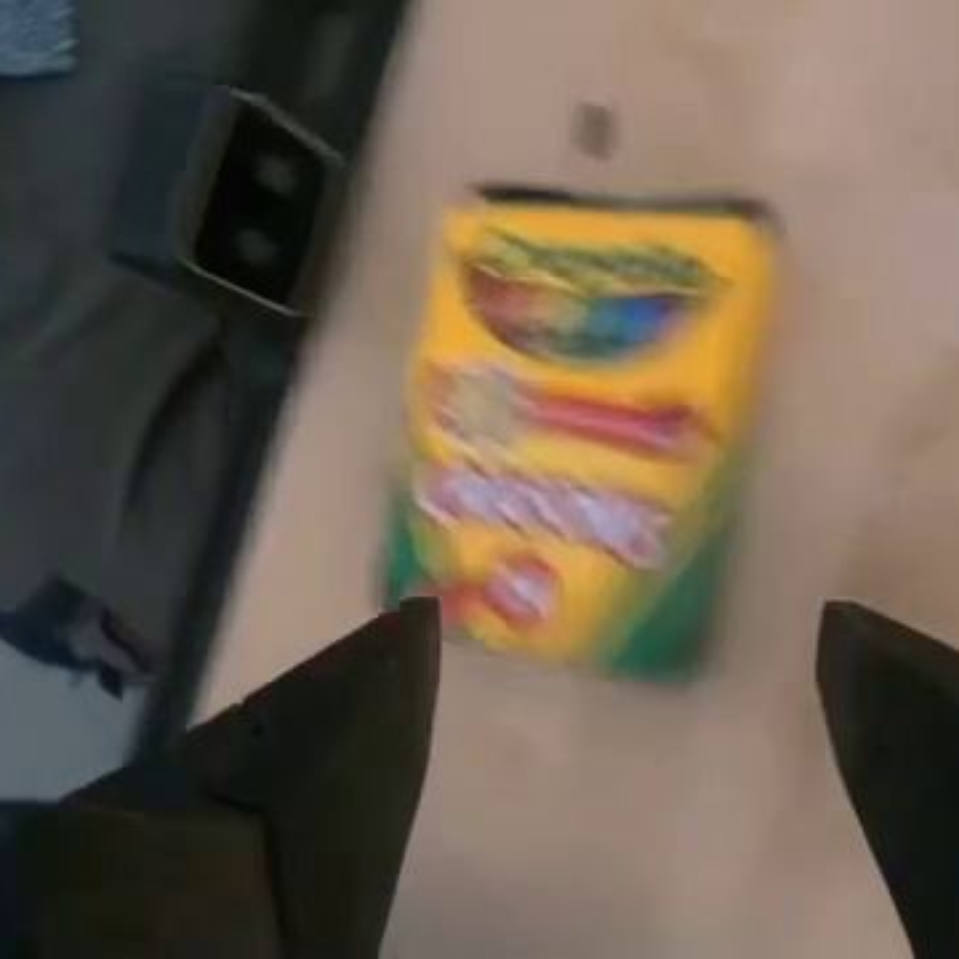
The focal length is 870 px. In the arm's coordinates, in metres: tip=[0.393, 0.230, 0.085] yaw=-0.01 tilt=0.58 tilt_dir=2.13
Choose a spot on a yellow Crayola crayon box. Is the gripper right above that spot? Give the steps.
Yellow Crayola crayon box: at (579, 384)
Where the gripper would land: (746, 612)
Error right in the picture ≈ -0.030 m
Error up in the picture ≈ 0.048 m
Picture right, in the arm's axes = (cos(yaw), sin(yaw)) = (cos(-0.01), sin(-0.01)) = (1.000, -0.010)
Picture up, in the arm's axes = (-sin(yaw), cos(yaw)) = (0.010, 1.000)
Move = error right * picture right + error up * picture up = -0.030 * (1.000, -0.010) + 0.048 * (0.010, 1.000) = (-0.030, 0.048) m
New position = tip + move = (0.393, 0.230) + (-0.030, 0.048) = (0.363, 0.278) m
Length of the move = sqrt((-0.030)^2 + 0.048^2) = 0.057 m
Lined up (within 0.02 m)? 0.057 >= 0.02, so no
